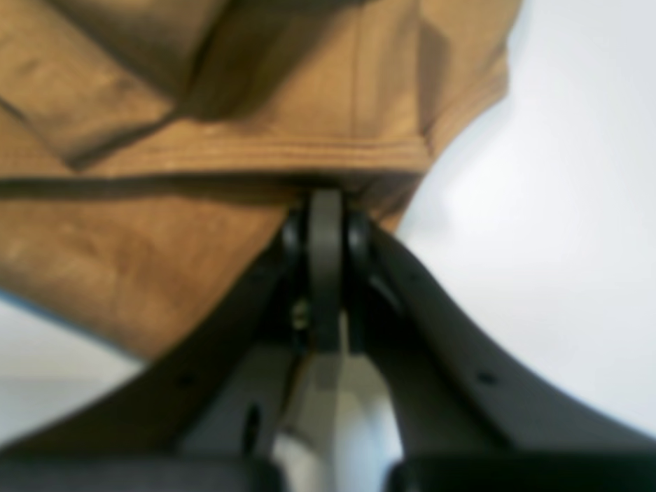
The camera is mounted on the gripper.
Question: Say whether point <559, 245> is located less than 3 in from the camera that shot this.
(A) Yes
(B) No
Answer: B

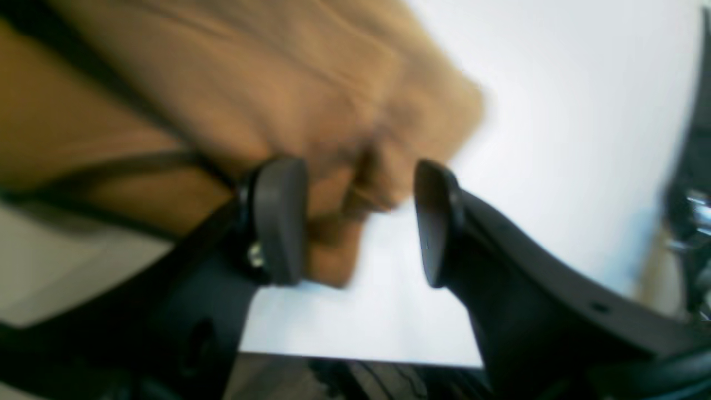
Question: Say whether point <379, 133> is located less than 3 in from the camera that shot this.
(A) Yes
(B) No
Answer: B

